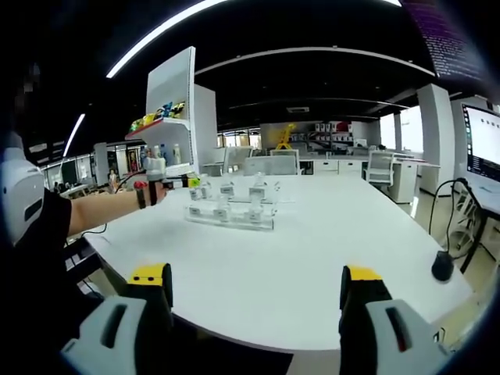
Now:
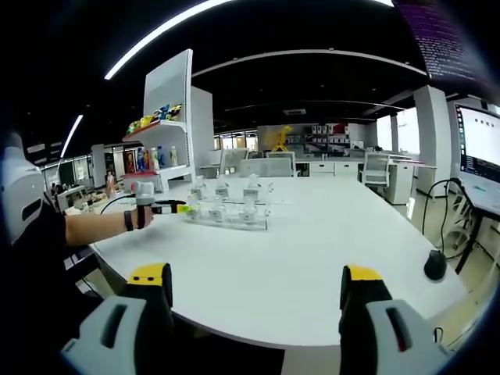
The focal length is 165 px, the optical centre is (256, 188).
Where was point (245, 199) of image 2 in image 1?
[251, 198]
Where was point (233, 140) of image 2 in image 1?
[237, 138]
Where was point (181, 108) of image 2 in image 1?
[184, 106]
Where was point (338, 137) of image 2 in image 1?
[341, 135]
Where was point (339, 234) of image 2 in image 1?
[346, 234]
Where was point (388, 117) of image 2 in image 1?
[392, 115]
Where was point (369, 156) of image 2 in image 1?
[373, 155]
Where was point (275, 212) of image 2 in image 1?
[281, 211]
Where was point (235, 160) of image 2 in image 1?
[239, 158]
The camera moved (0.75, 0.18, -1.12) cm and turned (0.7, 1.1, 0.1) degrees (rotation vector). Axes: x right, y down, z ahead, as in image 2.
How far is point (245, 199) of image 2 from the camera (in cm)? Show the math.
Match in image 1: (251, 198)
Lens distortion: small
With the camera's turn undone = (251, 198) rotated by (-0.7, -1.1, -0.1) degrees = (248, 200)
Parallax in x = 248 − 245 = 3 px, too small to triangulate
Depth ≈ 53.2 cm
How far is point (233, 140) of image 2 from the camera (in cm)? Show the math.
Match in image 1: (237, 138)
Lens distortion: small
With the camera's turn undone = (237, 138) rotated by (-0.7, -1.1, -0.1) degrees = (234, 140)
Parallax in x = 234 − 233 = 1 px, too small to triangulate
Depth ≈ 557.8 cm
